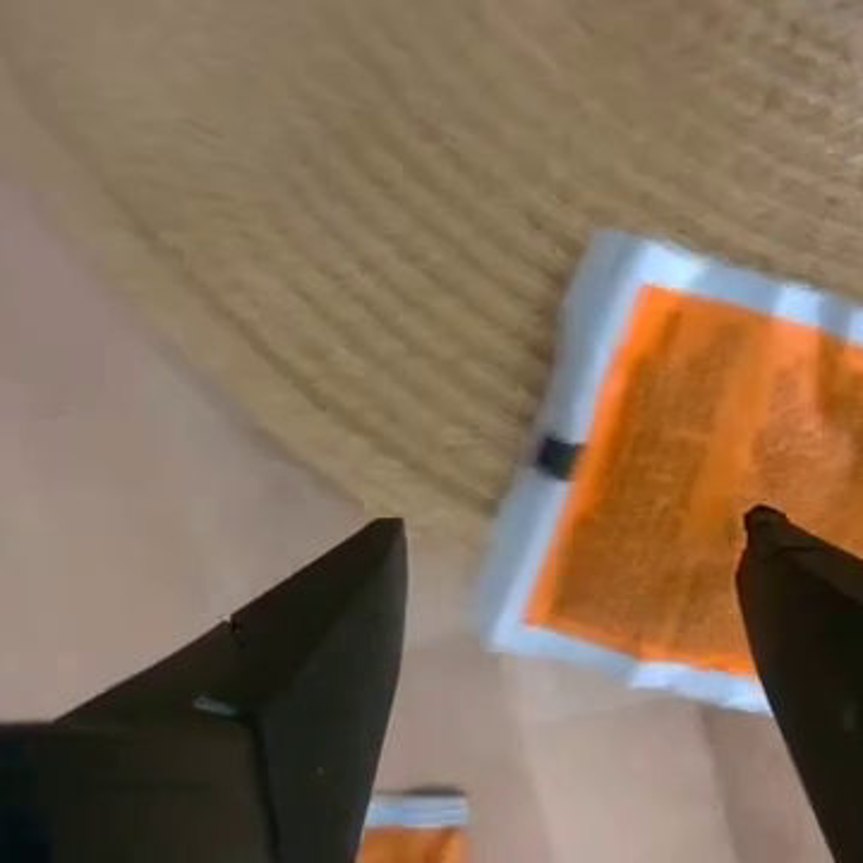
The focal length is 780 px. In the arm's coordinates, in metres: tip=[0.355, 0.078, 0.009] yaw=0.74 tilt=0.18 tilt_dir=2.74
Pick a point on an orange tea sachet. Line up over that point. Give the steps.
Orange tea sachet: at (770, 492)
Going straight down, the gripper lands at: (586, 533)
Error right in the image ≈ 0.028 m
Error up in the image ≈ 0.007 m
Image right, in the arm's axes = (cos(yaw), sin(yaw)) = (cos(0.74), sin(0.74)) = (0.738, 0.674)
Image up, in the arm's axes = (-sin(yaw), cos(yaw)) = (-0.674, 0.738)
Move = error right · image right + error up · image up = 0.028 · (0.738, 0.674) + 0.007 · (-0.674, 0.738) = (0.016, 0.024) m
Target = tip + move = (0.355, 0.078) + (0.016, 0.024) = (0.371, 0.102) m
Length of the move = √(0.016² + 0.024²) = 0.029 m
Lined up before the move (within 0.02 m)? 0.029 ≥ 0.02, so no
